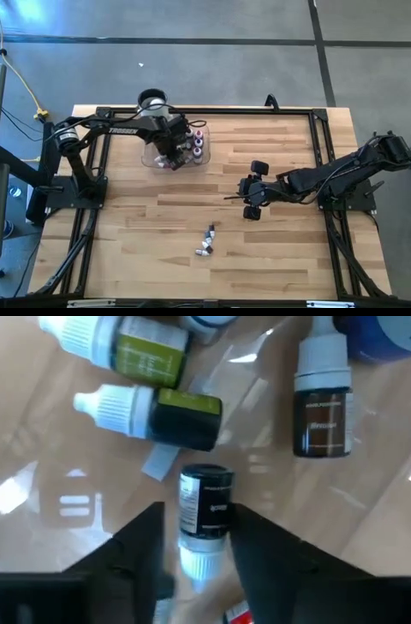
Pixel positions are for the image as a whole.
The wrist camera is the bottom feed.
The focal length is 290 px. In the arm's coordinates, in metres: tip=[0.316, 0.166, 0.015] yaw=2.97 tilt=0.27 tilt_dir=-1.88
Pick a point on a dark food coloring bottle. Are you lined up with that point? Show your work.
Dark food coloring bottle: at (204, 503)
Going straight down, the gripper lands at: (202, 517)
Offset right in the picture ≈ -0.001 m
Offset up in the picture ≈ 0.009 m
Picture right, in the arm's axes = (cos(yaw), sin(yaw)) = (cos(2.97), sin(2.97)) = (-0.985, 0.171)
Picture up, in the arm's axes = (-sin(yaw), cos(yaw)) = (-0.171, -0.985)
Move = offset right × picture right + offset up × picture up = -0.001 × (-0.985, 0.171) + 0.009 × (-0.171, -0.985) = (-0.001, -0.009) m
New position = tip + move = (0.316, 0.166) + (-0.001, -0.009) = (0.315, 0.157) m
Length of the move = √((-0.001)² + (-0.009)²) = 0.009 m
Lined up (within 0.02 m)? 0.009 < 0.02, so yes
